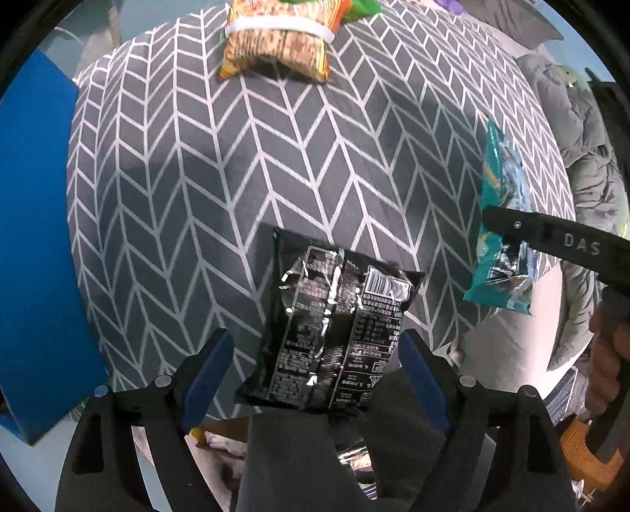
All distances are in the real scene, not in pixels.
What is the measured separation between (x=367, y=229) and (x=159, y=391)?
143 mm

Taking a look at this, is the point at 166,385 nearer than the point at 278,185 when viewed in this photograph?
Yes

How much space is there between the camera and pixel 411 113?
0.16 meters

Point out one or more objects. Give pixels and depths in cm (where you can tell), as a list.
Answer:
- blue box (34, 236)
- black snack packet (336, 335): 12.2 cm

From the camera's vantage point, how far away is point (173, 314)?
138 mm

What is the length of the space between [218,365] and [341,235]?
0.10 metres

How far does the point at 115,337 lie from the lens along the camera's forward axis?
0.425 feet

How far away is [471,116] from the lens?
0.17 meters

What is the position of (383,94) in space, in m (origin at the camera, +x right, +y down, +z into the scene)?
(0.055, -0.131, 0.160)

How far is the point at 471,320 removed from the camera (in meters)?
0.17

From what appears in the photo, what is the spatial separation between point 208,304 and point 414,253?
0.14 m

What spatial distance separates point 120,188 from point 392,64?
24.7cm

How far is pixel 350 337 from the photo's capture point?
123 millimetres

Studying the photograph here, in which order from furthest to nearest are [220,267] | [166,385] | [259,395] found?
1. [220,267]
2. [259,395]
3. [166,385]

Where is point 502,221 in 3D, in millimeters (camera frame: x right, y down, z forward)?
(133, -26, 134)

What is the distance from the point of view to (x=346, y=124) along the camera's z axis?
0.15m

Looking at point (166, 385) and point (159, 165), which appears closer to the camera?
point (166, 385)

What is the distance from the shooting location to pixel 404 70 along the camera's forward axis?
16.4cm
